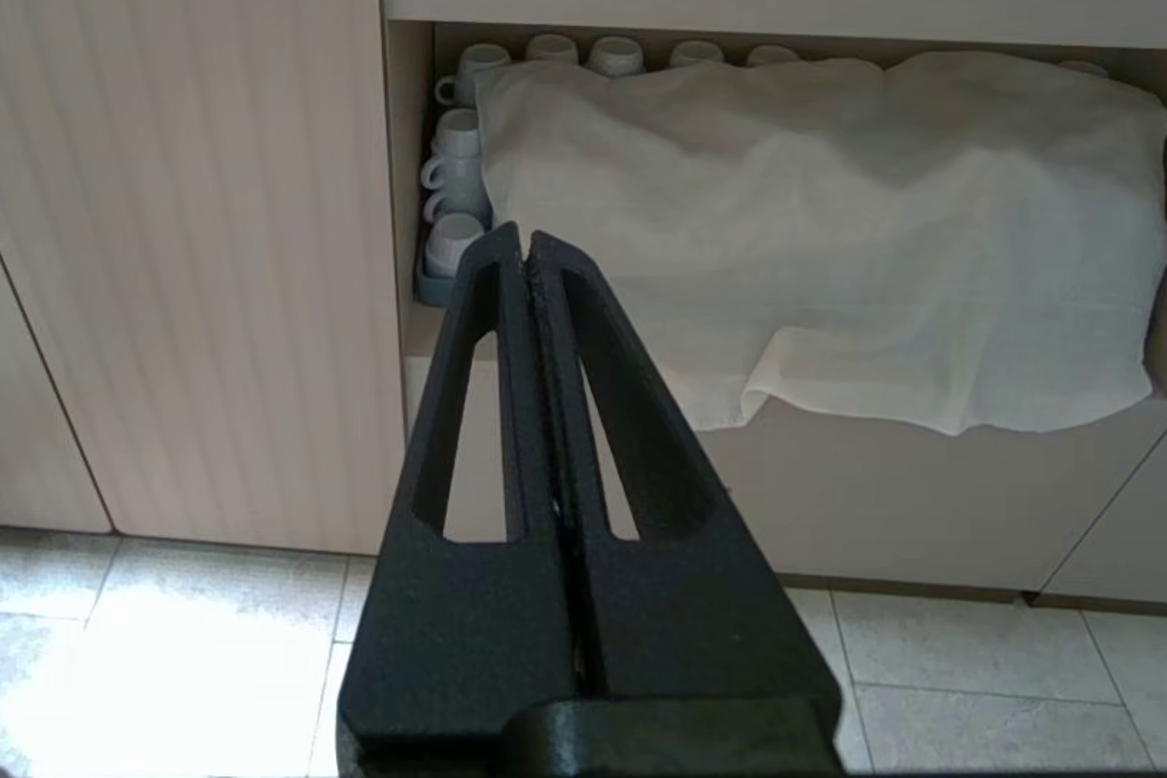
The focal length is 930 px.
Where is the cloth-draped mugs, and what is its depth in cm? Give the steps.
Location: (814, 230)
Endpoints: (813, 410), (821, 60)
Apparent size = √((821 - 813)² + (410 - 60)²) = 350 px
True size ≈ 38.0 cm
Depth = focal length · true size / apparent size = 930 · 38.0 / 350 = 101.0 cm
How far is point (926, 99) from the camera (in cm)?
100.0
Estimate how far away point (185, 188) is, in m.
0.867
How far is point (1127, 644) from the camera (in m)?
1.178
